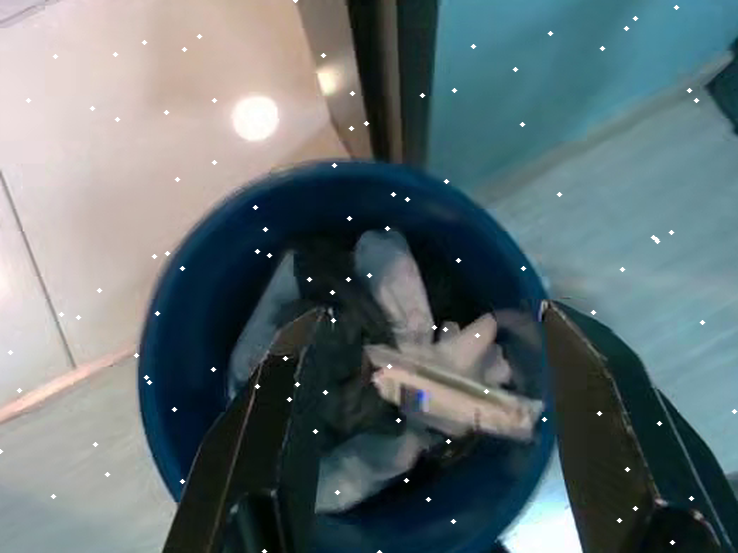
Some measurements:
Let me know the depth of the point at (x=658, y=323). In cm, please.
67.8cm
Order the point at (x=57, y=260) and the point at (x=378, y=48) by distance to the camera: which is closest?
the point at (x=378, y=48)
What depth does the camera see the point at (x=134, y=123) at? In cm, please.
80.1cm
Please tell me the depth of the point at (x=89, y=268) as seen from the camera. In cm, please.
76.2cm
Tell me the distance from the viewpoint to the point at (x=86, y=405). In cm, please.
71.9cm
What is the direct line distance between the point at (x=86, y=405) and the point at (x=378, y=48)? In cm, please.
58.9cm
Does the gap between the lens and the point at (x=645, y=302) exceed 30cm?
yes
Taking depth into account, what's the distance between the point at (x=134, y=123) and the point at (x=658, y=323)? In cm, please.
72.7cm
